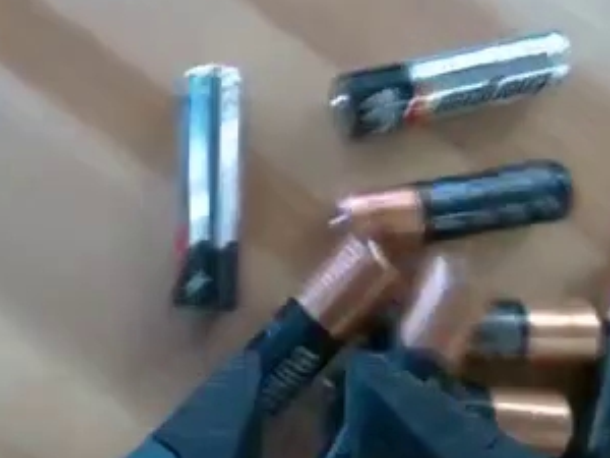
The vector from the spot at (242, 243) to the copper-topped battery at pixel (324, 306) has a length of 0.026 m.
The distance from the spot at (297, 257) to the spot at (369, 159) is 0.029 m.
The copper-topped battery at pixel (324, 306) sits 0.135 m from the camera.
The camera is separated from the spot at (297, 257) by 0.151 m.
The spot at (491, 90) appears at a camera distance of 0.153 m.
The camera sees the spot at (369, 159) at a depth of 0.157 m.
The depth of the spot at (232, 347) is 0.145 m.
